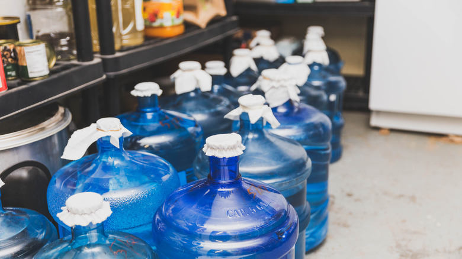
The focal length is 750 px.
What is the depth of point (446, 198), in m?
2.397
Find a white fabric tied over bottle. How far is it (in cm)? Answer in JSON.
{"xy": [93, 136], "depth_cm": 160.2}
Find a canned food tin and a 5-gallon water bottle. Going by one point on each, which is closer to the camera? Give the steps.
Canned food tin: pixel (34, 59), depth ≈ 180.0 cm
5-gallon water bottle: pixel (311, 140), depth ≈ 209.2 cm
Depths: 180.0 < 209.2
Closer: canned food tin
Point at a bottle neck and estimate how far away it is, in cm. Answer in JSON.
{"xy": [88, 233], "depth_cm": 140.9}
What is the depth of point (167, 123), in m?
1.923
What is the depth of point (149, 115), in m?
1.910
